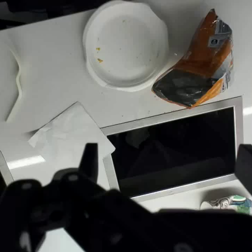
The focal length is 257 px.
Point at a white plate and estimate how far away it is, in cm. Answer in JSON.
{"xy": [129, 45], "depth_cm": 43.9}
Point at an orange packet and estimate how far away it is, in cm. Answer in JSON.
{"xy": [201, 61], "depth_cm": 35.3}
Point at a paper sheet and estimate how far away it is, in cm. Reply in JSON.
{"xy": [70, 133], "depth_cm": 48.6}
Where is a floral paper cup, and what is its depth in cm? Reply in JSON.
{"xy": [237, 203], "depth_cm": 54.2}
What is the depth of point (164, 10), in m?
0.426
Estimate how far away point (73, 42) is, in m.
0.430
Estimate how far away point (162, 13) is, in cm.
42.7
